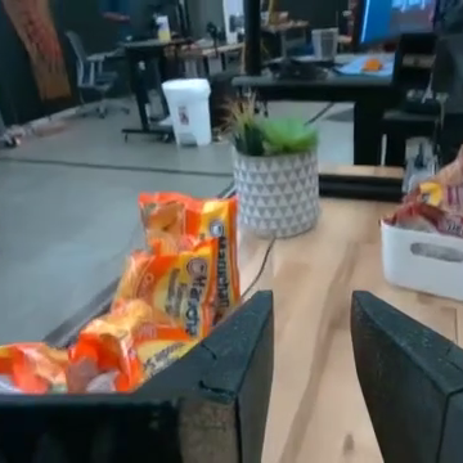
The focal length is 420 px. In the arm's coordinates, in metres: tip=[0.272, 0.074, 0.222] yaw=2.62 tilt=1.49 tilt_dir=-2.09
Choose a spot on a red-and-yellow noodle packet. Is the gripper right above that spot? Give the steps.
Red-and-yellow noodle packet: pixel (166, 278)
Spot straight below the gripper: below the image
Error right in the image ≈ -0.125 m
Error up in the image ≈ 0.257 m
Image right, in the arm's axes = (cos(yaw), sin(yaw)) = (cos(2.62), sin(2.62)) = (-0.867, 0.498)
Image up, in the arm's axes = (-sin(yaw), cos(yaw)) = (-0.498, -0.867)
Move = error right × image right + error up × image up = -0.125 × (-0.867, 0.498) + 0.257 × (-0.498, -0.867) = (-0.020, -0.285) m
New position = tip + move = (0.272, 0.074) + (-0.020, -0.285) = (0.252, -0.211) m
Distance to move = √((-0.020)² + (-0.285)²) = 0.286 m
Lined up (within 0.02 m)? 0.286 ≥ 0.02, so no
